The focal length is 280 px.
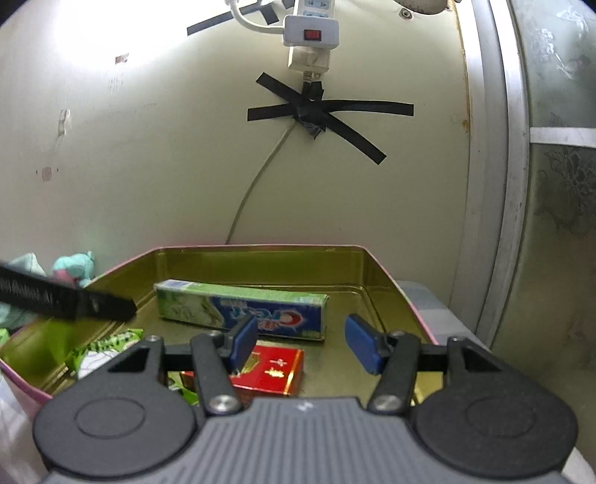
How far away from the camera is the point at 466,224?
1.294 feet

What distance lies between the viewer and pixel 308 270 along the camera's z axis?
1.244 ft

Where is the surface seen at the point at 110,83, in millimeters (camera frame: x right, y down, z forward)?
(-319, -284, 302)

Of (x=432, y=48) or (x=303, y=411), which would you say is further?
(x=432, y=48)

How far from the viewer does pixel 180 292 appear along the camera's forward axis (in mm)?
288

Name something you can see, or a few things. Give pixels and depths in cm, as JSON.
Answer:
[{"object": "red box", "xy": [272, 369], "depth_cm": 19.5}]

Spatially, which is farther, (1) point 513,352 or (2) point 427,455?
(1) point 513,352

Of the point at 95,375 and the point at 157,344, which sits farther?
the point at 157,344

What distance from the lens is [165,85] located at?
316 mm

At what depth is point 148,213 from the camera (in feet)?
1.23

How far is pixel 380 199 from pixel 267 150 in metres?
0.17

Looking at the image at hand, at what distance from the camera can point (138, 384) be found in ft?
0.18

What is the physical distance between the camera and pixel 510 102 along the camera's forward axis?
0.28 metres

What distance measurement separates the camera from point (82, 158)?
33.7 cm

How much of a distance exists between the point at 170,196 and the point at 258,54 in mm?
244

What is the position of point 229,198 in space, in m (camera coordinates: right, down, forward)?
(-0.106, -0.082, 0.375)

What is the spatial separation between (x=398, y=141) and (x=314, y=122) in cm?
12.3

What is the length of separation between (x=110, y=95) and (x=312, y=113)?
33.3 centimetres
